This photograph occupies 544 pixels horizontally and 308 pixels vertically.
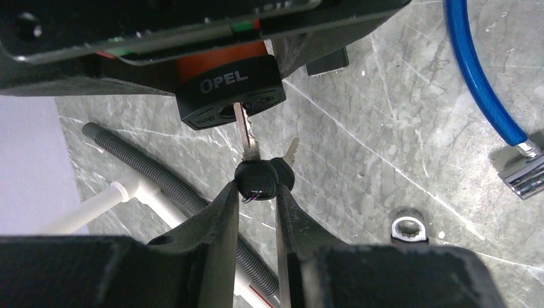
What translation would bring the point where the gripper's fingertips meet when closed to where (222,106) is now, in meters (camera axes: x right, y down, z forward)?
(-0.014, -0.038, -0.034)

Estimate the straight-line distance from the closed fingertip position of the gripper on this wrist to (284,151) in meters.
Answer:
0.15

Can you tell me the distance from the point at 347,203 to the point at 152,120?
0.27 metres

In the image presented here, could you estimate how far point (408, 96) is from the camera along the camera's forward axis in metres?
0.23

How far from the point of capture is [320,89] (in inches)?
10.14

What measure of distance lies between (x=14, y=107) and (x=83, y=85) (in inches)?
18.78

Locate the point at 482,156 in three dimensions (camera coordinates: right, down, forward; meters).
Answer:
(0.173, 0.001, 0.224)

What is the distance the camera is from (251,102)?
0.12 m

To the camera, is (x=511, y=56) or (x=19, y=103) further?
(x=19, y=103)

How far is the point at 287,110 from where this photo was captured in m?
0.28

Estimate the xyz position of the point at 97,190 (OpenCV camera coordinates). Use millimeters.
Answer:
(-319, 65, 505)

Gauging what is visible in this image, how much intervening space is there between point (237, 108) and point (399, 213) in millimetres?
223

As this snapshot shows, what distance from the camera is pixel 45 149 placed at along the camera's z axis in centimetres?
46.4

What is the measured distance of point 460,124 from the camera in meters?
0.22

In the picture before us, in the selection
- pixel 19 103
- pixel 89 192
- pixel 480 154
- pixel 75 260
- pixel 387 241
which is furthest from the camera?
pixel 89 192

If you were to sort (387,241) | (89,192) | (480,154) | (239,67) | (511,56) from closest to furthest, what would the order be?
1. (239,67)
2. (511,56)
3. (480,154)
4. (387,241)
5. (89,192)

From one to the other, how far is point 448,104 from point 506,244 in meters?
0.14

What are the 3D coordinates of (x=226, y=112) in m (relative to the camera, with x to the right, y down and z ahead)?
(-0.021, -0.020, 0.128)

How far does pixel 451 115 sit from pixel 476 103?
0.02 meters

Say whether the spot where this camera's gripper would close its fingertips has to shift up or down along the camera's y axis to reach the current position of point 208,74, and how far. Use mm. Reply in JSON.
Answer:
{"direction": "up", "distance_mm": 51}

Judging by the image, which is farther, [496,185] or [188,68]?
[496,185]

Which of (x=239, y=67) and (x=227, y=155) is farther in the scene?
(x=227, y=155)

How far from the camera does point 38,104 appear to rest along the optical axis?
0.43m

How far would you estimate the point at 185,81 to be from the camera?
0.384ft

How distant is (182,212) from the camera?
1.315 ft

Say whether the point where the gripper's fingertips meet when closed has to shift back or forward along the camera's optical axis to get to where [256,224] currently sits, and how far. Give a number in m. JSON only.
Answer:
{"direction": "back", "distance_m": 0.061}

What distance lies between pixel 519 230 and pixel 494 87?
0.13m
